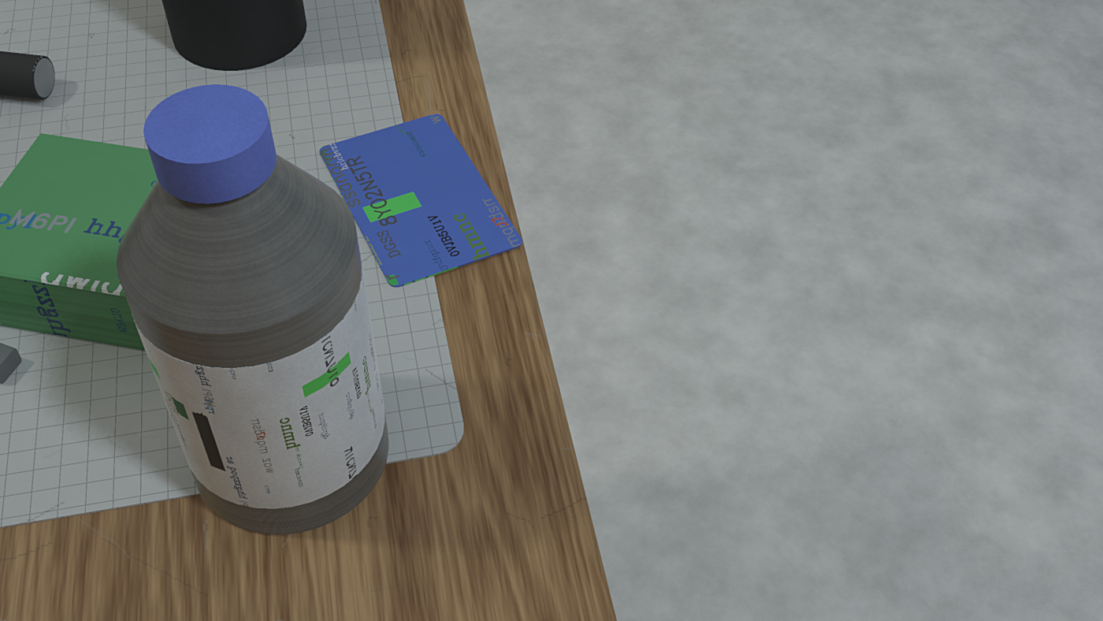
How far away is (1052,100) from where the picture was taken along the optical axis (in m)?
1.641

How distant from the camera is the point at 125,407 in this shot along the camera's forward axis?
1.368 feet

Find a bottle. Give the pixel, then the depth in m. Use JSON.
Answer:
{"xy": [254, 317], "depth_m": 0.313}

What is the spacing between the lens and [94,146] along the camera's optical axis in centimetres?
46.0

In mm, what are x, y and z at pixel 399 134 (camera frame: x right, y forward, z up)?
(-63, 510, 73)

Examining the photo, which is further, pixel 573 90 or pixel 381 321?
pixel 573 90

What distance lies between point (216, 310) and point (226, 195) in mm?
30

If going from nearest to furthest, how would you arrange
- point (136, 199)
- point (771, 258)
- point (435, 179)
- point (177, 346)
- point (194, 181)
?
point (194, 181)
point (177, 346)
point (136, 199)
point (435, 179)
point (771, 258)

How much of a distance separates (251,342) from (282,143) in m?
0.208

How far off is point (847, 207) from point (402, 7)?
1023mm

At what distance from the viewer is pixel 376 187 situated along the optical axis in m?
0.489

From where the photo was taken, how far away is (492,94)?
164.0 cm

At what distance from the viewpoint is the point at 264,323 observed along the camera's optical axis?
0.314m

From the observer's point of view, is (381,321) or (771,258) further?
(771,258)

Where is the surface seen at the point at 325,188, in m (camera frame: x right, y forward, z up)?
(-0.062, 0.338, 0.033)

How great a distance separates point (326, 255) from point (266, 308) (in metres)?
0.022

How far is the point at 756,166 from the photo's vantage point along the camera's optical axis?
1.550 metres

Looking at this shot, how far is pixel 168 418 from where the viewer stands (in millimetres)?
414
